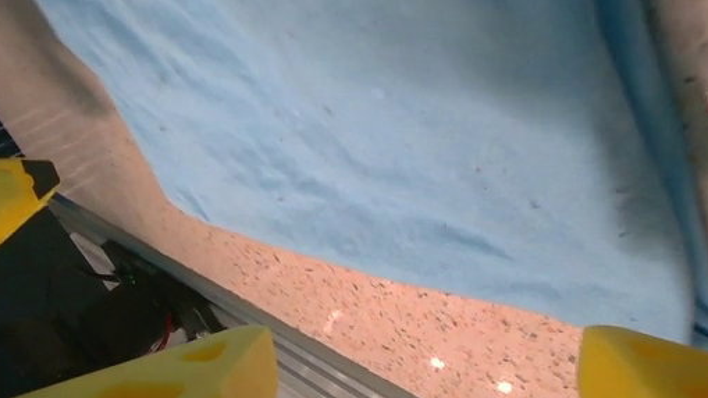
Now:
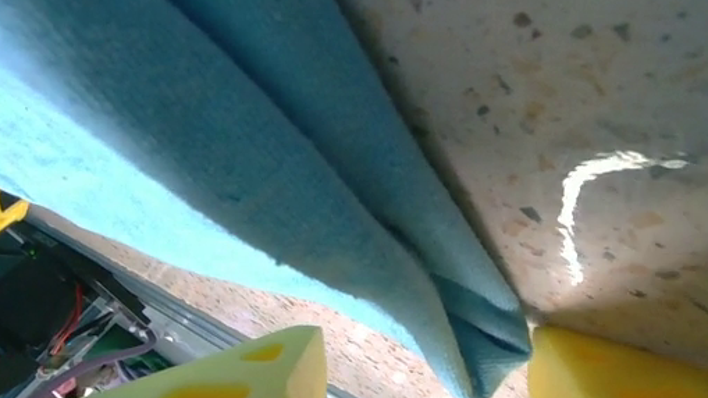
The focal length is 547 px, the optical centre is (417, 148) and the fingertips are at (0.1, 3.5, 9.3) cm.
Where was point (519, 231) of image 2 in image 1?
out of view
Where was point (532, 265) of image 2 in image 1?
out of view
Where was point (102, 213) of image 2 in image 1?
[308, 231]
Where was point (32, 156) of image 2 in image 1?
[256, 179]
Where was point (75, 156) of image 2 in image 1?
[307, 180]
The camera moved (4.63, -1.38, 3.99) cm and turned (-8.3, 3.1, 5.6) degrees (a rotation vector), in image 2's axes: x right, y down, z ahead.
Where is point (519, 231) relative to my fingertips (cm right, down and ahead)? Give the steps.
Same point in image 1: out of view, so can't triangulate
Estimated depth ≈ 7.4 cm
Right of the camera = (x − centre x) × depth / focal length = (519 − 417) × 7.4 / 547 = 1.4 cm
Down from the camera = (y − centre y) × depth / focal length = (231 − 148) × 7.4 / 547 = 1.1 cm
From the fingertips = (right, down, depth) − fingertips = (1.4, 1.1, 7.4) − (0.1, 3.5, 9.3) = (1.3, -2.4, -1.9) cm
If I closed now, would that point be between the fingertips? no
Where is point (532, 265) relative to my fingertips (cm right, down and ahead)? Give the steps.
Same point in image 1: out of view, so can't triangulate
Estimated depth ≈ 7.8 cm
Right of the camera = (x − centre x) × depth / focal length = (532 − 417) × 7.8 / 547 = 1.6 cm
Down from the camera = (y − centre y) × depth / focal length = (265 − 148) × 7.8 / 547 = 1.7 cm
From the fingertips = (right, down, depth) − fingertips = (1.6, 1.7, 7.8) − (0.1, 3.5, 9.3) = (1.5, -1.8, -1.5) cm
If I closed now, would that point be between the fingertips? no
